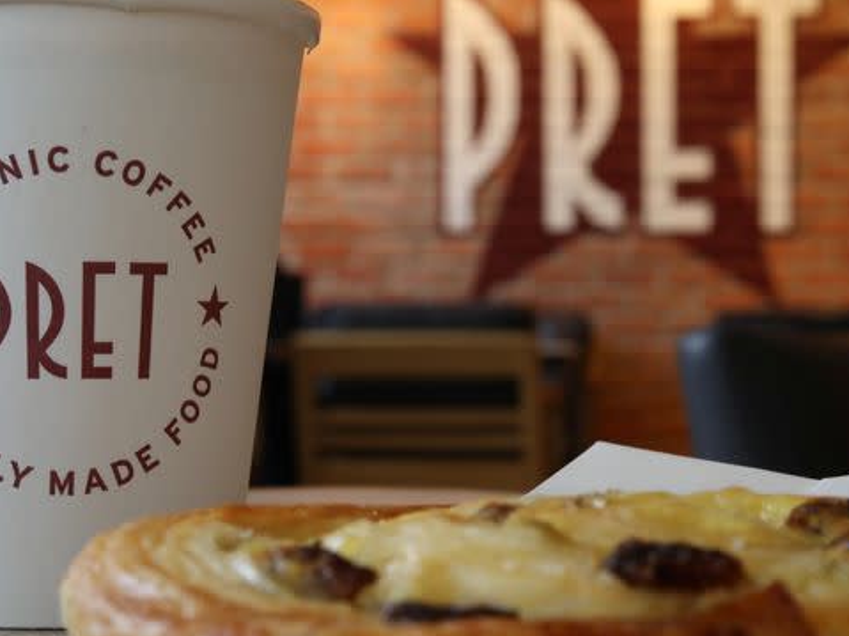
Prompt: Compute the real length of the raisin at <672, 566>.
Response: ~0.7 inches

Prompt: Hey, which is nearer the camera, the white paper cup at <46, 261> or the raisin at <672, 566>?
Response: the raisin

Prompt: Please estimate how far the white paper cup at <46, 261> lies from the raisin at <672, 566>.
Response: ~5.5 inches

